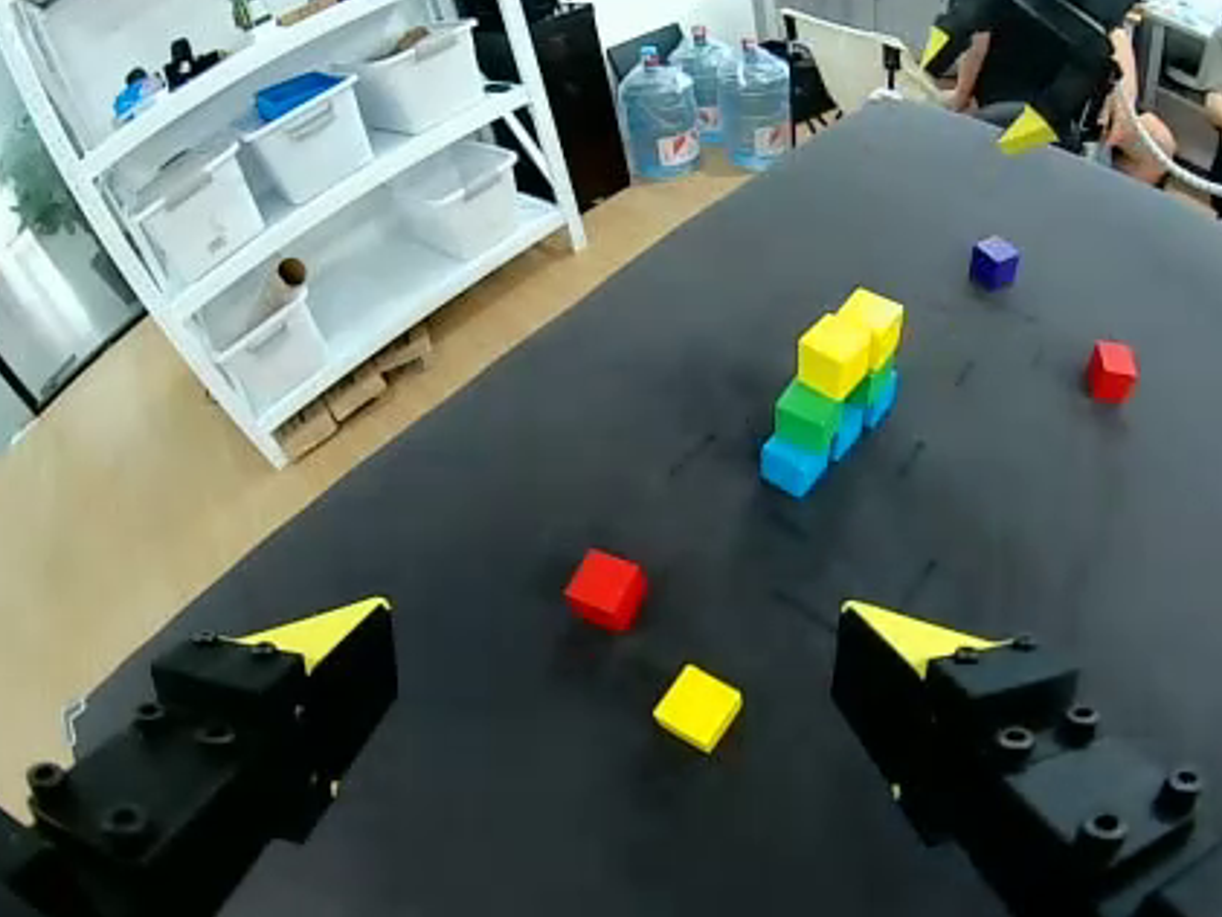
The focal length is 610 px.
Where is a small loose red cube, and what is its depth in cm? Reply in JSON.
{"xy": [605, 587], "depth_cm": 30.6}
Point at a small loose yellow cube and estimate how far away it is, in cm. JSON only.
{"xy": [698, 706], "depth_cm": 25.2}
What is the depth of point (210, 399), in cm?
176.7
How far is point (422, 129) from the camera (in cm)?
139.4
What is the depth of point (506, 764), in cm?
27.2
